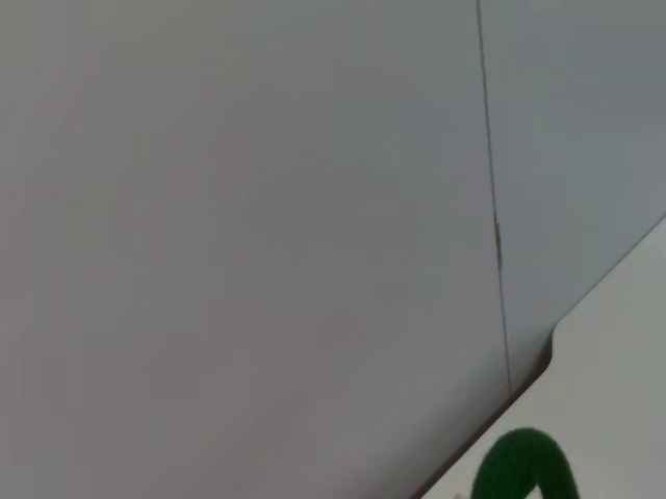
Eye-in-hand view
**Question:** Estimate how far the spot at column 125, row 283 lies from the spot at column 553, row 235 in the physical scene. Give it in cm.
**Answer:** 36.5

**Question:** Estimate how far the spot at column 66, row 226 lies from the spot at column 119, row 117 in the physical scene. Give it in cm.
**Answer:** 4.9

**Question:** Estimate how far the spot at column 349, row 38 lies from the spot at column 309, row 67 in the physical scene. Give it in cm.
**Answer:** 2.7

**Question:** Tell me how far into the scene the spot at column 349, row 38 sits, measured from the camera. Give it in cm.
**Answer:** 31.9

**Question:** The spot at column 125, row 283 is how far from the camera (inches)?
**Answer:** 11.2

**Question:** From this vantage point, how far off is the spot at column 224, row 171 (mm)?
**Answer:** 298

